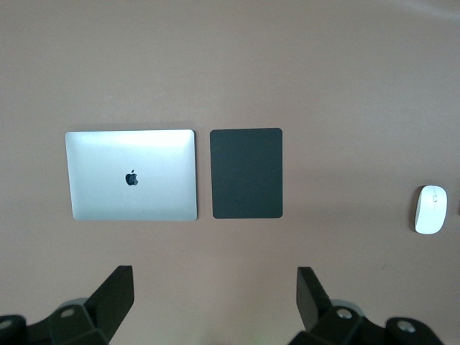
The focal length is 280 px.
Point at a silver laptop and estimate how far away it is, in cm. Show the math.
Location: (130, 175)
Edges: (69, 177), (195, 174)
Span in pixels = sqrt((195 - 69)**2 + (177 - 174)**2) = 126 px
Real span ~ 30.2 cm
Depth = focal length * real span / span in pixels = 280 * 30.2 / 126 = 67.1 cm
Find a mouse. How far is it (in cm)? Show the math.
Location: (432, 206)
Edges: (427, 233), (436, 186)
Span in pixels = sqrt((436 - 427)**2 + (233 - 186)**2) = 48 px
Real span ~ 11.0 cm
Depth = focal length * real span / span in pixels = 280 * 11.0 / 48 = 64.2 cm
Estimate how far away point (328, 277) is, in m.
0.67
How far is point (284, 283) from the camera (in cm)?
67.7
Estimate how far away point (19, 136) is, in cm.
65.4
